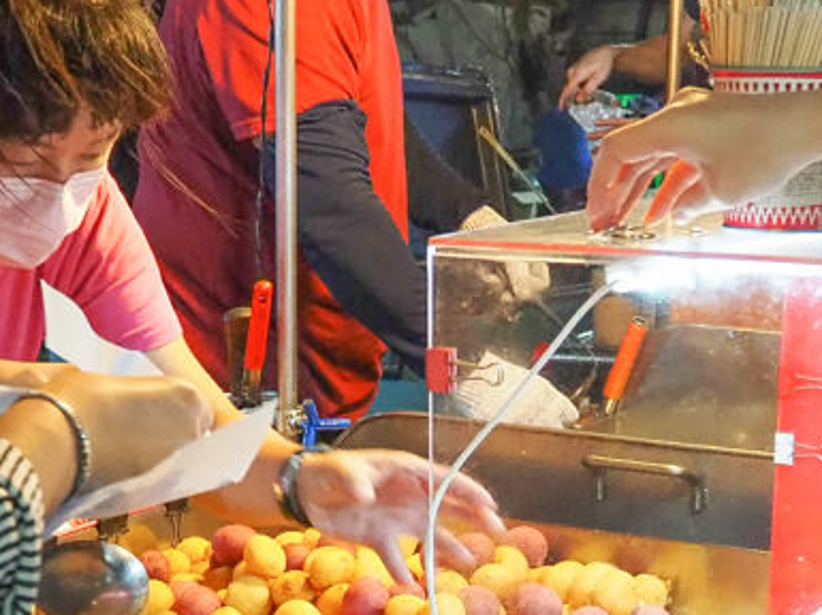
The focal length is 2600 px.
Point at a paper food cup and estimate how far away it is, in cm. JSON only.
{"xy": [818, 180], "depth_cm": 197.3}
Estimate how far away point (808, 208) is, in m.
1.981
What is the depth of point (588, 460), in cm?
239.2
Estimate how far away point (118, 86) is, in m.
2.091
